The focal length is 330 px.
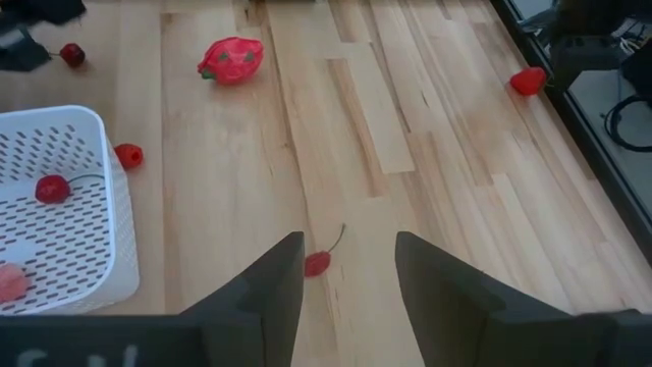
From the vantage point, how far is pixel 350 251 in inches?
12.99

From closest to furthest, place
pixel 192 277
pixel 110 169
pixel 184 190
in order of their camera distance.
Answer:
1. pixel 110 169
2. pixel 192 277
3. pixel 184 190

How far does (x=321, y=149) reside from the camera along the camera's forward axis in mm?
375

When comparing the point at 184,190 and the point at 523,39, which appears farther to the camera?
the point at 523,39

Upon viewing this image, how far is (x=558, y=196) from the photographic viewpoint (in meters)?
0.406

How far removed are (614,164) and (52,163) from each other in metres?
0.622

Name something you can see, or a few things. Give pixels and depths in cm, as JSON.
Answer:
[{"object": "small cherry", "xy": [319, 264], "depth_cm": 31.3}]

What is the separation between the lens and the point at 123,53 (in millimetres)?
387

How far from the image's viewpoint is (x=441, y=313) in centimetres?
7.5

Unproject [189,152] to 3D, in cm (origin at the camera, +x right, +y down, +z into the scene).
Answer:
(-14.0, -3.6, 34.6)

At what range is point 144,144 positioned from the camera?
34.1 cm

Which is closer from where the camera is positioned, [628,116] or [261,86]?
[261,86]

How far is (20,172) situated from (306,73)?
0.307 m

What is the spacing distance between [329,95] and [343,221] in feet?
0.545

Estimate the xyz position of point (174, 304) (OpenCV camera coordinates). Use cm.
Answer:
(-12.8, 10.2, 28.2)

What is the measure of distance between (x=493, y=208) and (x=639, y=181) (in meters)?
0.211

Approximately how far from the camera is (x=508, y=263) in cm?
35.4

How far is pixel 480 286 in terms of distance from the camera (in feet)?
0.221
